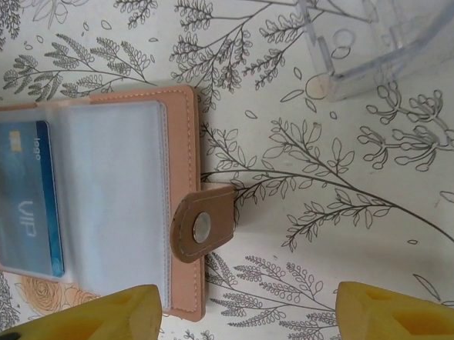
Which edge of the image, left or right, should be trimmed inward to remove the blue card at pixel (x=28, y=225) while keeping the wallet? Left
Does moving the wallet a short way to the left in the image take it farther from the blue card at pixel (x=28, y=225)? No
